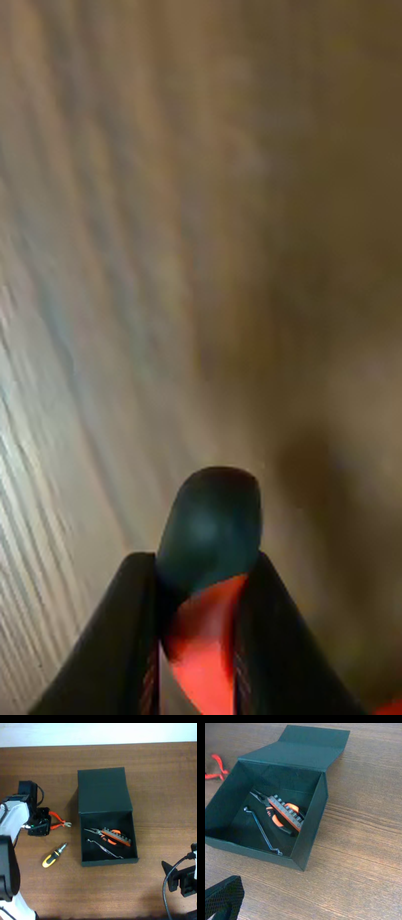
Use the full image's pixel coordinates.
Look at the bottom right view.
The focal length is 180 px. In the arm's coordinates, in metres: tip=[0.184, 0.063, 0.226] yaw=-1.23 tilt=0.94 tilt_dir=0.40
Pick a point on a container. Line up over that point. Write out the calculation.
Container: pixel (264, 805)
Spot straight below the gripper: (338, 908)
Offset right in the picture ≈ -0.170 m
Offset up in the picture ≈ 0.217 m
Picture right, in the arm's axes = (cos(yaw), sin(yaw)) = (cos(-1.23), sin(-1.23)) = (0.334, -0.942)
Picture up, in the arm's axes = (-sin(yaw), cos(yaw)) = (0.942, 0.334)
Move = offset right × picture right + offset up × picture up = -0.170 × (0.334, -0.942) + 0.217 × (0.942, 0.334) = (0.148, 0.233) m
Goal = tip + move = (0.184, 0.063) + (0.148, 0.233) = (0.332, 0.296) m
Length of the move = √(0.148² + 0.233²) = 0.276 m
Lined up already (within 0.02 m)? 0.276 ≥ 0.02, so no
